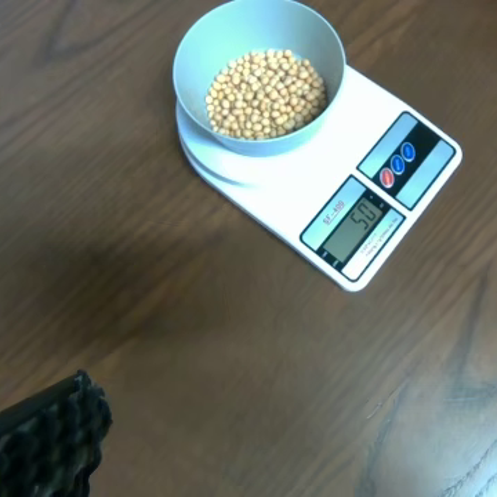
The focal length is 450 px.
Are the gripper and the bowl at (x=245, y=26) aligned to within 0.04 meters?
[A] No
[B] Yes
[A]
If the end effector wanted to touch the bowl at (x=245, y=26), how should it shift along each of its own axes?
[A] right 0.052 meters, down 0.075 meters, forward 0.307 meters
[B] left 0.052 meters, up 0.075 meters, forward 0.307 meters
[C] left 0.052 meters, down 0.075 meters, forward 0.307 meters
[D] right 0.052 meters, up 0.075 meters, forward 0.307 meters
[B]
